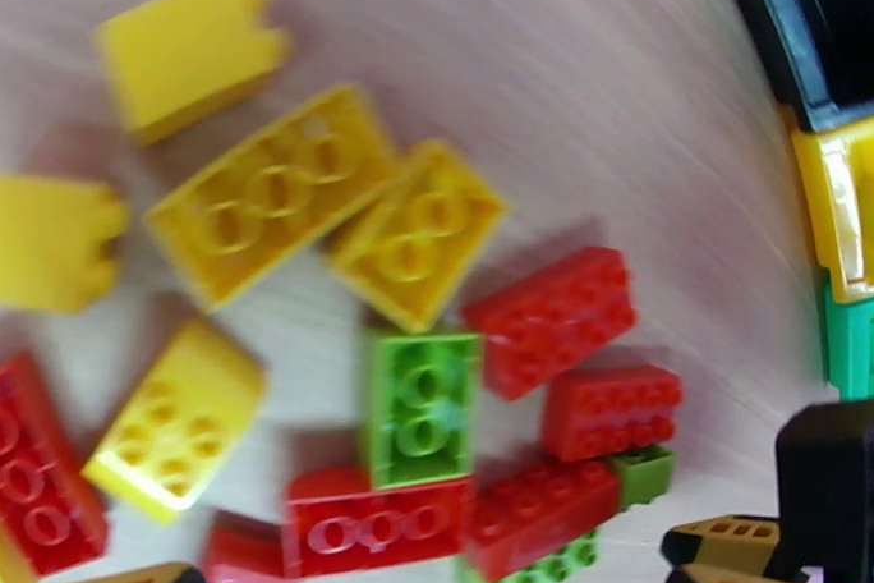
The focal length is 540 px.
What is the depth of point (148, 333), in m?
0.14
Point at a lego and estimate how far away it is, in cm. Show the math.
Position in the image: (414, 405)
Opposite edges: (368, 411), (472, 411)
Span in the image = 472 − 368 = 104 px
Physical span ≈ 3.3 cm
Distance from the camera = focal length × physical span / span in the image = 540 × 3.3 / 104 = 17.1 cm
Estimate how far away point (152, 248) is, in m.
0.14
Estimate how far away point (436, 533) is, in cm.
17.9
